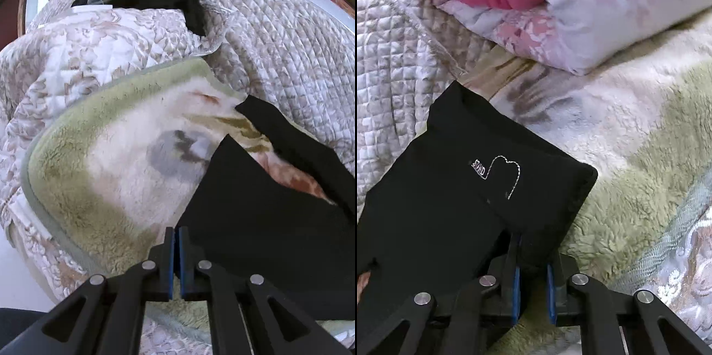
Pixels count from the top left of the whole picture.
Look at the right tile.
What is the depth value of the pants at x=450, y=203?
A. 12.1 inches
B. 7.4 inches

B

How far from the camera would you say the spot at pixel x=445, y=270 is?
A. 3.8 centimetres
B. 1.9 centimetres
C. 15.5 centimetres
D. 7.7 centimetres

C

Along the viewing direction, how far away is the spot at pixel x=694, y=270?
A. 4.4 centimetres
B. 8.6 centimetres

B

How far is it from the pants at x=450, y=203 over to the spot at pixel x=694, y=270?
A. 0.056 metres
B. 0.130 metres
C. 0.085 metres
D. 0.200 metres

D

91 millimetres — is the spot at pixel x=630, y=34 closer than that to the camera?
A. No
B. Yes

A

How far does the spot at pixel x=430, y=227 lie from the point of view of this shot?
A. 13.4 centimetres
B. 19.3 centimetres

B

